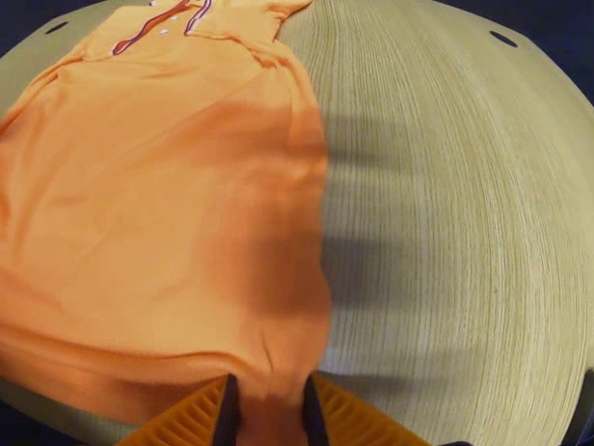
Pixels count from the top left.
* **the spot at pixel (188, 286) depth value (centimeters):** 14
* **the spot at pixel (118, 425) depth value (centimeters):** 11
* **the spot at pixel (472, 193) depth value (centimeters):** 17
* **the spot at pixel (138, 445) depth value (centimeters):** 7
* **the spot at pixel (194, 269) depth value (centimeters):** 14
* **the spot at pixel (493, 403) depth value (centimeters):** 12
